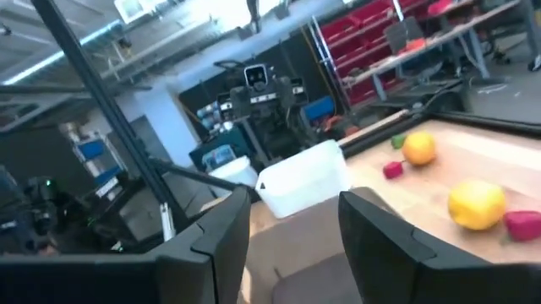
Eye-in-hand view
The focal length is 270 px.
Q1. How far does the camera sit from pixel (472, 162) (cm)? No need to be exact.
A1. Around 45 cm.

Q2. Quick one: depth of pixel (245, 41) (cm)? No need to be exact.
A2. I'd estimate 407 cm.

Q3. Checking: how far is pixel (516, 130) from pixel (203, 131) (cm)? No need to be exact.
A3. About 420 cm.

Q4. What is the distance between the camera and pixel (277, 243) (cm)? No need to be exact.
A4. It's roughly 39 cm from the lens.

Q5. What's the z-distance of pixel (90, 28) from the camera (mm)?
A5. Around 3375 mm.

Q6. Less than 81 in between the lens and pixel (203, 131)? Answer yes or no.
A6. No.

